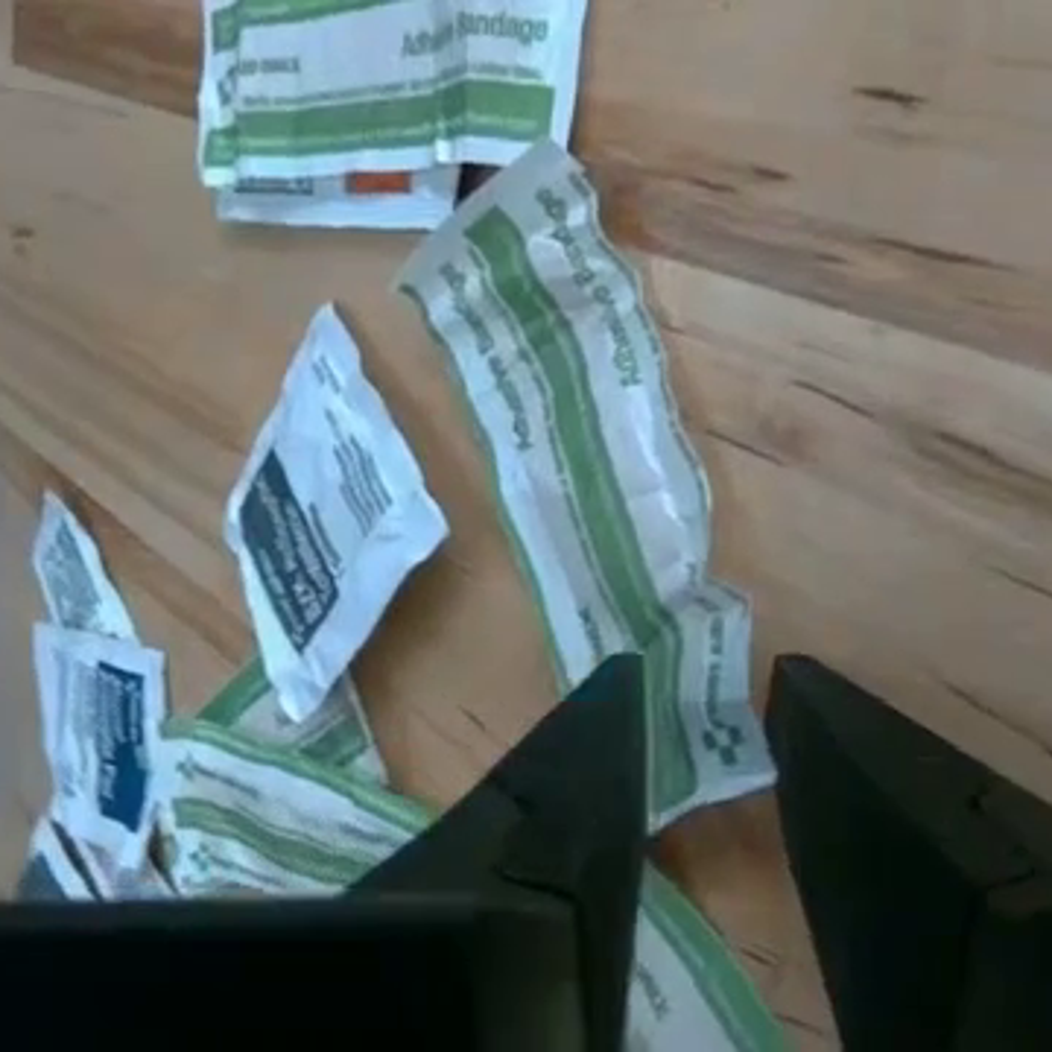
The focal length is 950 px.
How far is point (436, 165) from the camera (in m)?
0.137
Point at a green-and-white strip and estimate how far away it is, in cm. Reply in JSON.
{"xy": [284, 828], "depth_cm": 17.7}
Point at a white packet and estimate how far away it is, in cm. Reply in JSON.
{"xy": [518, 281], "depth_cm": 12.9}
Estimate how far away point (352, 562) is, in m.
0.149
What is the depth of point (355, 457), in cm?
15.0
